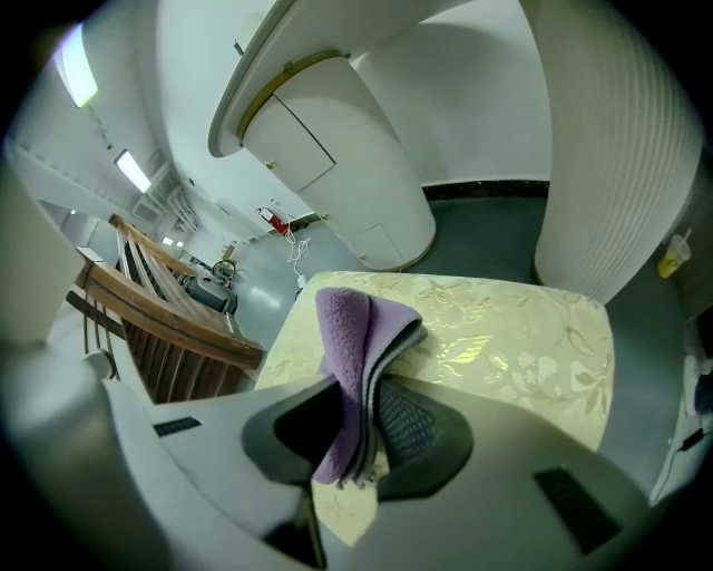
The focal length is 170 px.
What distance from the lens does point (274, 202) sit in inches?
59.82

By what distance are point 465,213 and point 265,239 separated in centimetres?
290.2

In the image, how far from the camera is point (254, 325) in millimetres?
1289

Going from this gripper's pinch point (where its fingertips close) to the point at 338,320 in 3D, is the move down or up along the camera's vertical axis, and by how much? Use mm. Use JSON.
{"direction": "up", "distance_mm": 34}

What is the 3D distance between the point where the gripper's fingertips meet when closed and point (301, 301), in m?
0.158

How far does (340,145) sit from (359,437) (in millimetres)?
483

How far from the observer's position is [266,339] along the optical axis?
3.454ft

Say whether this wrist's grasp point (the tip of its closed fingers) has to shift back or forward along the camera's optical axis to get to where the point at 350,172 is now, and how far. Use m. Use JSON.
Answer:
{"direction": "forward", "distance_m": 0.263}

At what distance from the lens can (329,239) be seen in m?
1.186

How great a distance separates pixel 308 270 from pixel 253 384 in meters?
0.844

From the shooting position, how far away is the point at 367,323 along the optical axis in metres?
0.099

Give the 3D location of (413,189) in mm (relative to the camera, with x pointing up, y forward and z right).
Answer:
(316, 479, 177)

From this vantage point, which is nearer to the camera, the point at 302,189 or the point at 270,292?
the point at 302,189

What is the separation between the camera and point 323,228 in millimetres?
1346

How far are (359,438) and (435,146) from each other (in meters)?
0.843

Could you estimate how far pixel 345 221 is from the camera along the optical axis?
0.498m

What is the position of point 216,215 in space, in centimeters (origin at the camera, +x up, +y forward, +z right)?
(160.2, 292.0, -316.6)

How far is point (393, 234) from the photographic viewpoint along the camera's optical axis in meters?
0.537

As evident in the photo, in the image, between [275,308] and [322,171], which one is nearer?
[322,171]

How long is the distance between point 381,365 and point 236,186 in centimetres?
232.5

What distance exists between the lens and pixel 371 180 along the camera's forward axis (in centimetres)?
39.6

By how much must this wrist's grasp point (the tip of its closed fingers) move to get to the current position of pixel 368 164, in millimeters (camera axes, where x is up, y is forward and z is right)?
(362, 260, 31)

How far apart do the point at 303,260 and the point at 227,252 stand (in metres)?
4.481

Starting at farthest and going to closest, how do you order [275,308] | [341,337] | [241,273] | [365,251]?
[241,273] > [275,308] > [365,251] > [341,337]

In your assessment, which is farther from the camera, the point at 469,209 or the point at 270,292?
the point at 270,292

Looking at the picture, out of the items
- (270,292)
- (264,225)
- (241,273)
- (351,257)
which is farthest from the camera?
(241,273)

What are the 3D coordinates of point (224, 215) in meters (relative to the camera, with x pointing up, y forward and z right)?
(1.464, 2.737, -2.734)
